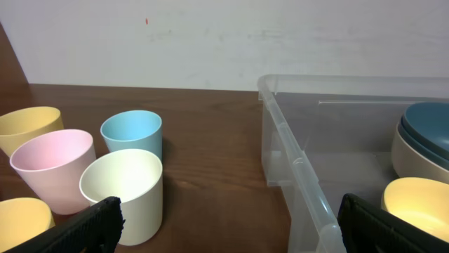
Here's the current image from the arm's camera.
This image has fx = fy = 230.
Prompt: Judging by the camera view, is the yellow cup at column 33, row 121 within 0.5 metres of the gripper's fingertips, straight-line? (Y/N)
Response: Y

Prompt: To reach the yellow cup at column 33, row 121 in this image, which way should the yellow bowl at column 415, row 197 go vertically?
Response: up

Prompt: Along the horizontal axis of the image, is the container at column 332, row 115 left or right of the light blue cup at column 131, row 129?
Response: right

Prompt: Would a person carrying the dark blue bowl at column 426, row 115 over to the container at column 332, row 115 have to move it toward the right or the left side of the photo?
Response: left

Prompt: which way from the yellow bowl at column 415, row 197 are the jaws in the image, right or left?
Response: left

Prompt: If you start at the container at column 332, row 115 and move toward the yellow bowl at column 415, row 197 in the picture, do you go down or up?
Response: down

